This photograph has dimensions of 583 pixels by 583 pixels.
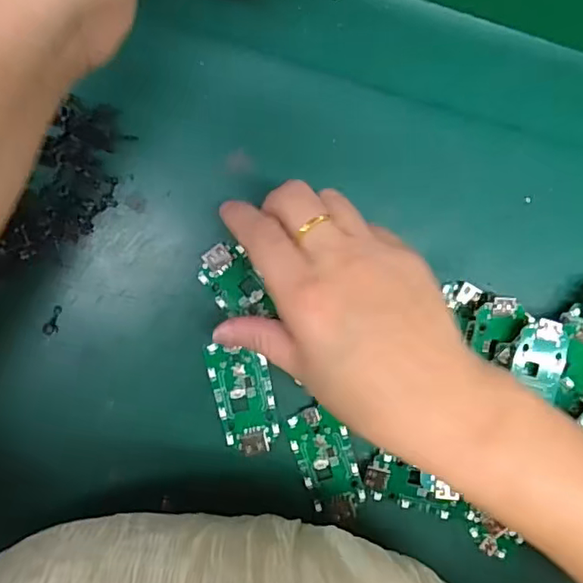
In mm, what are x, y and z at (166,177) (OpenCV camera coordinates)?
(-64, -59, 281)

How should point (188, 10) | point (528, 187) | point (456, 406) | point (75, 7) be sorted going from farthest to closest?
point (528, 187) > point (188, 10) > point (456, 406) > point (75, 7)

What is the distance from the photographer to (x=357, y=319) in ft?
0.684

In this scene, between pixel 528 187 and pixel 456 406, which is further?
pixel 528 187

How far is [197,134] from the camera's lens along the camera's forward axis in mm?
280

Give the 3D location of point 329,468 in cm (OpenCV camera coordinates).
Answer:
(2.1, 9.6, 29.5)

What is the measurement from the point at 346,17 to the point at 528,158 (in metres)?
0.124

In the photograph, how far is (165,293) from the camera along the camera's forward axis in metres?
0.284

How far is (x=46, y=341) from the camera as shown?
27.9 centimetres

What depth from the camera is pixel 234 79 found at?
27.8 cm

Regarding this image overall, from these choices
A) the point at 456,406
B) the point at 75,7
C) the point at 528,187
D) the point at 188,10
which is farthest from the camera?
the point at 528,187

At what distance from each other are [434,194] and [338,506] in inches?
7.03

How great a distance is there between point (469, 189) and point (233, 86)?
0.451 ft

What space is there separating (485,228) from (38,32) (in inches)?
9.17

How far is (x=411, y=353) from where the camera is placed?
0.207 meters

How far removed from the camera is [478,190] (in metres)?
0.298

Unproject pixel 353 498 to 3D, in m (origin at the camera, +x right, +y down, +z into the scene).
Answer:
(0.034, 0.113, 0.296)

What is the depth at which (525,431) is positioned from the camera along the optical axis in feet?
0.667

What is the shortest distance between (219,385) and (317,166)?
0.127 metres

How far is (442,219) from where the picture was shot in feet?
0.973

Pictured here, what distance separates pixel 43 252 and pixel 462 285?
0.219 metres

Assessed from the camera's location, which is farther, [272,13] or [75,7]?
[272,13]

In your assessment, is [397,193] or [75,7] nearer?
[75,7]
